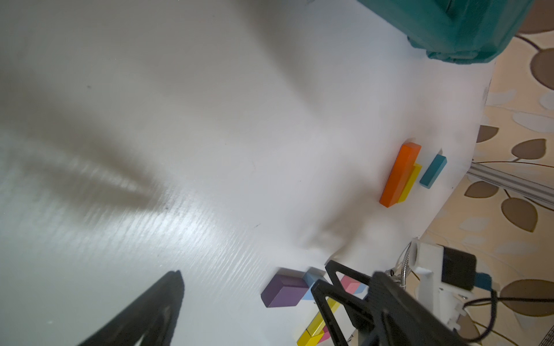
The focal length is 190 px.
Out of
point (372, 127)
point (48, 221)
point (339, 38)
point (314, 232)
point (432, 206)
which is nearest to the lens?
point (48, 221)

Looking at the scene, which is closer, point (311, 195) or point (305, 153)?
point (305, 153)

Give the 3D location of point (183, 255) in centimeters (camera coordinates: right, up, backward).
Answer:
(-6.3, -5.3, -13.1)

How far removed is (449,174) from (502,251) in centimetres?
33.6

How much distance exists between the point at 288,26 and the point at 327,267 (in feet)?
0.868

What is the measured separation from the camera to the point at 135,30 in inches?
2.92

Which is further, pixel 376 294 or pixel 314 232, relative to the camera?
pixel 314 232

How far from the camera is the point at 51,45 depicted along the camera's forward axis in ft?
0.212

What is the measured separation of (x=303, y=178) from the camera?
168 mm

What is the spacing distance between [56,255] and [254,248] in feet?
0.389

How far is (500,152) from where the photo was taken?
554 mm

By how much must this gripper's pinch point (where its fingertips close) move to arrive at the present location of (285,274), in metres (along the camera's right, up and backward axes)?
(0.010, -0.060, -0.128)

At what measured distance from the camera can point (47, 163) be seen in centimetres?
7.6

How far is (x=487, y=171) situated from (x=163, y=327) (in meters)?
0.937

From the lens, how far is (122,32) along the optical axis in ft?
0.238

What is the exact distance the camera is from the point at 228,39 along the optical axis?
93 mm

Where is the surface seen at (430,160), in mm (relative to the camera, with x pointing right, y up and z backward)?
(288, 21, -361)

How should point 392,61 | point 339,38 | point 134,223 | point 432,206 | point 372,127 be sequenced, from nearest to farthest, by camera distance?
point 134,223, point 339,38, point 392,61, point 372,127, point 432,206

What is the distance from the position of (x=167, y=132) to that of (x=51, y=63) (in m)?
0.041

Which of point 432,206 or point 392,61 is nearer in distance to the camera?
point 392,61

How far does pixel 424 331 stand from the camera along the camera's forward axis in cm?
6.1

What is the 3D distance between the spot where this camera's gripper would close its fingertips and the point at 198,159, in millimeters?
74

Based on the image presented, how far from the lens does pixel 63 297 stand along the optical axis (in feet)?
0.327

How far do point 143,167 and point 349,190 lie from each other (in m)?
0.201

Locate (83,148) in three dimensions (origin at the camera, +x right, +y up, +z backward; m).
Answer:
(-0.080, 0.009, -0.080)

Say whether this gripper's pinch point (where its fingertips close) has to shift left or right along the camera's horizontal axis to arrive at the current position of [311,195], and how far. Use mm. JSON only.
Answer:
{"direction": "right", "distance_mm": 34}

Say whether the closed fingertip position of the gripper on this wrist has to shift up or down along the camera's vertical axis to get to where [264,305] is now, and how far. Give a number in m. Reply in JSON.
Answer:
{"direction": "down", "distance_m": 0.082}
